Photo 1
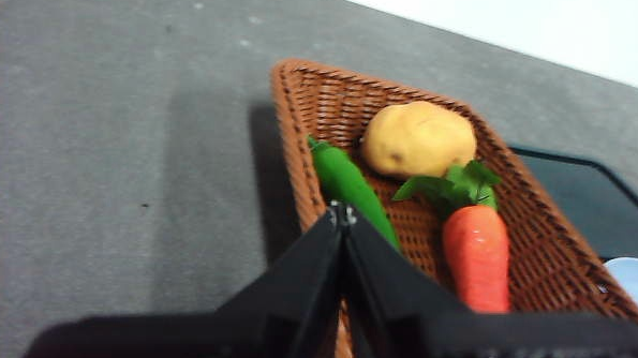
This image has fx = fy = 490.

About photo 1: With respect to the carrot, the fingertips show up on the left side of the frame.
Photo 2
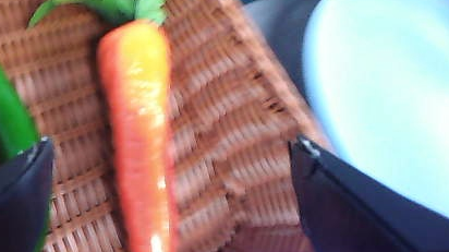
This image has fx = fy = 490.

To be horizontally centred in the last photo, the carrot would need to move right.
